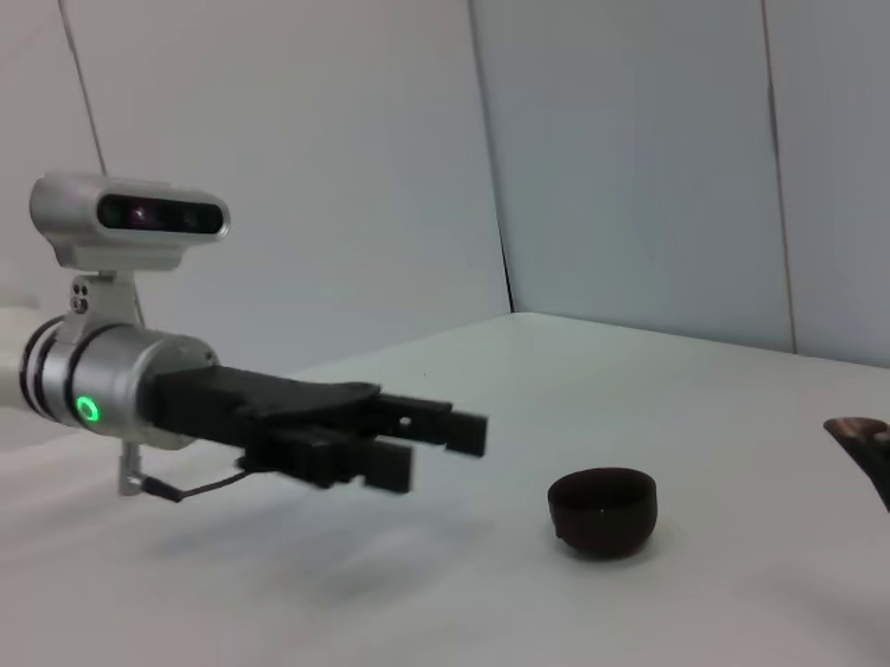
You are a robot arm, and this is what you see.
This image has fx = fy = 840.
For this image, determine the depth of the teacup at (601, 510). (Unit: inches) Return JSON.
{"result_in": 15.9}
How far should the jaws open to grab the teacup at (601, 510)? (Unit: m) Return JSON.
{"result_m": 0.053}
